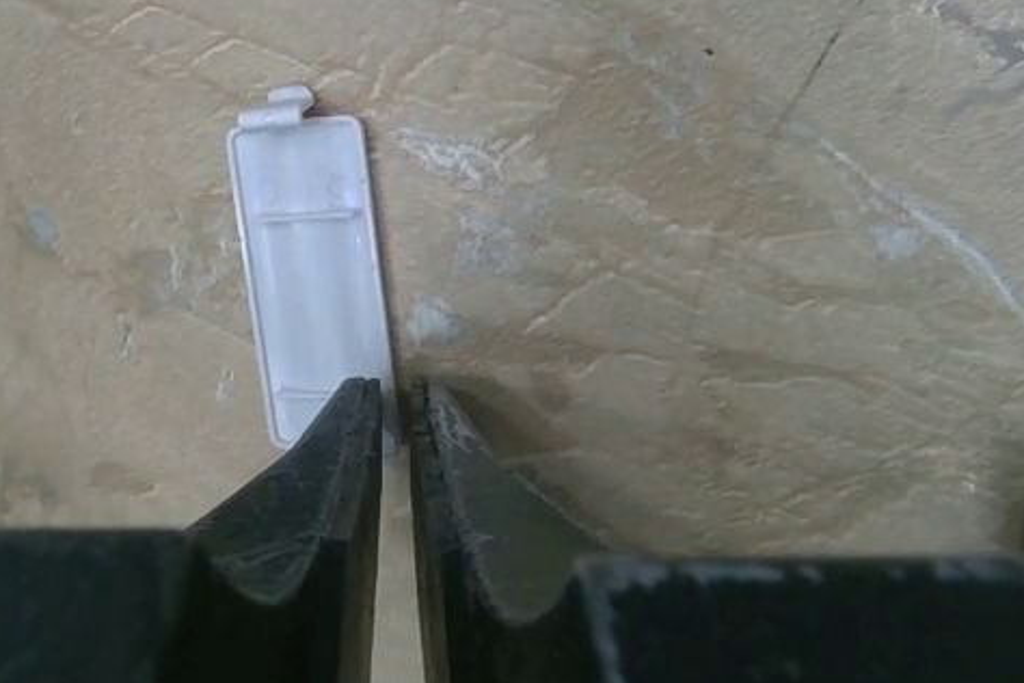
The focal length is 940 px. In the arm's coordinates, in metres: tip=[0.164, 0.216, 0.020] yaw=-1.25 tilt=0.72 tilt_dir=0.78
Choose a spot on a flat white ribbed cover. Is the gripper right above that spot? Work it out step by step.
Flat white ribbed cover: at (303, 279)
Where the gripper would land: (407, 392)
Error right in the picture: about -0.016 m
Error up in the picture: about 0.018 m
Picture right, in the arm's axes = (cos(yaw), sin(yaw)) = (cos(-1.25), sin(-1.25)) = (0.315, -0.949)
Picture up, in the arm's axes = (-sin(yaw), cos(yaw)) = (0.949, 0.315)
Move = error right * picture right + error up * picture up = -0.016 * (0.315, -0.949) + 0.018 * (0.949, 0.315) = (0.012, 0.021) m
Goal = tip + move = (0.164, 0.216) + (0.012, 0.021) = (0.176, 0.237) m
Distance to move = sqrt(0.012^2 + 0.021^2) = 0.024 m
Lined up (within 0.02 m)? 0.024 >= 0.02, so no
